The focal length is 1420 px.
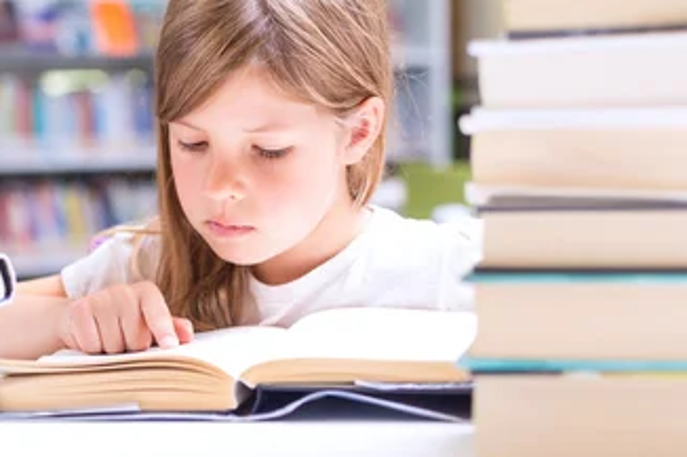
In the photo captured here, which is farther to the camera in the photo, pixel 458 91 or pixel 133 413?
pixel 458 91

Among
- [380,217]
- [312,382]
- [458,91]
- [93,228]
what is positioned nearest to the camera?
[312,382]

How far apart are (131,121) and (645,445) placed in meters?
4.35

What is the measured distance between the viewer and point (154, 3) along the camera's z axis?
197 inches

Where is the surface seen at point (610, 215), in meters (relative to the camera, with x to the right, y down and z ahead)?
(0.12, -0.01, 0.65)

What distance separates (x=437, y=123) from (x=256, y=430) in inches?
196

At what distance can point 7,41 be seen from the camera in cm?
476

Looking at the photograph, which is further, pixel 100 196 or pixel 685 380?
pixel 100 196

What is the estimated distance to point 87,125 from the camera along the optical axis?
4.85 metres

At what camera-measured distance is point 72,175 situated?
16.5ft

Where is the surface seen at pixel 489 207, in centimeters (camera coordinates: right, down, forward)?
(7, -1, 65)

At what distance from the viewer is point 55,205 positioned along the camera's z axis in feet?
15.9

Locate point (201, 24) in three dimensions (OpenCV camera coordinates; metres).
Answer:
(-0.14, -0.21, 1.41)

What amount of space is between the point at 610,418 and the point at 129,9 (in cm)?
444

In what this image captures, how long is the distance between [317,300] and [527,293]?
33.4 inches

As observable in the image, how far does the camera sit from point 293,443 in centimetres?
78

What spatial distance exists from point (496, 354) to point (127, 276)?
1.03 metres

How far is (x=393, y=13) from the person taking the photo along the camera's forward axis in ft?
18.3

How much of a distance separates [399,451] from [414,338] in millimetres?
221

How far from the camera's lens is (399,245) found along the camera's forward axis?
1.59 metres

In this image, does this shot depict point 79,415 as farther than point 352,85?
No

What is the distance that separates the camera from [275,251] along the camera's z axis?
1.40 metres

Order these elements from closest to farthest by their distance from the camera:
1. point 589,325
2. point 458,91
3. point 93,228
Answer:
point 589,325 < point 93,228 < point 458,91
